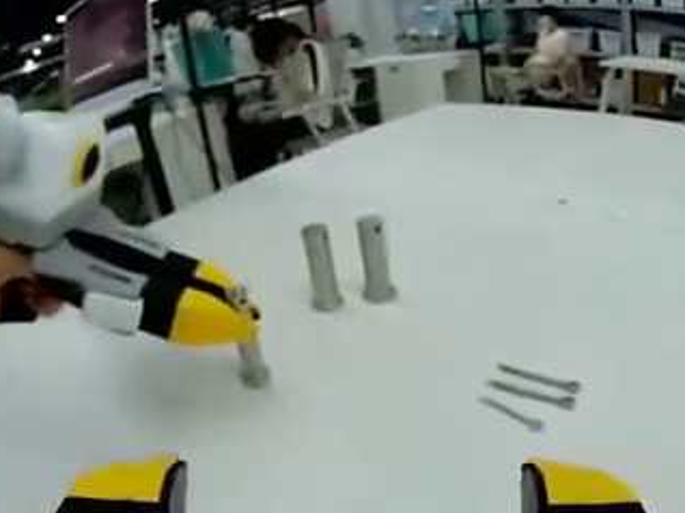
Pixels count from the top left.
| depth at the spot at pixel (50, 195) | 197 mm |
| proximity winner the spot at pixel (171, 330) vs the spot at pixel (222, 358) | The spot at pixel (171, 330) |
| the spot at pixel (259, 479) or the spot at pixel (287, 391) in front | The spot at pixel (259, 479) |
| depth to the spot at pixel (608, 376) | 230 mm |
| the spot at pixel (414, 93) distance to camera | 3499 mm |
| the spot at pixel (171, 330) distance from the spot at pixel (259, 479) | 91 mm |
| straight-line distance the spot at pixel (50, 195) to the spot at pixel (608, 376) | 323 mm |
